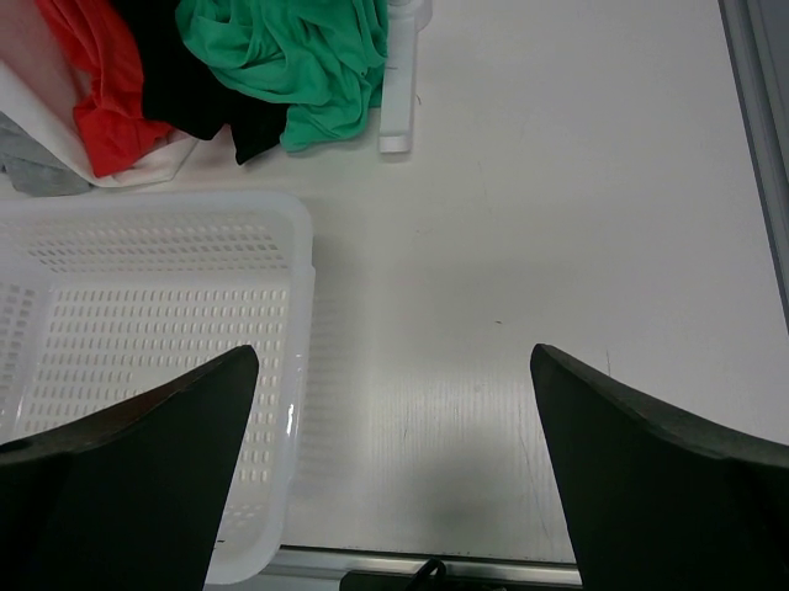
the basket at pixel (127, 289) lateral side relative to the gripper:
Left
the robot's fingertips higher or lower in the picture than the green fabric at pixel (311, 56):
Lower
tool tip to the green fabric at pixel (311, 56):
35.0 cm
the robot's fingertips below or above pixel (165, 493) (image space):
Above
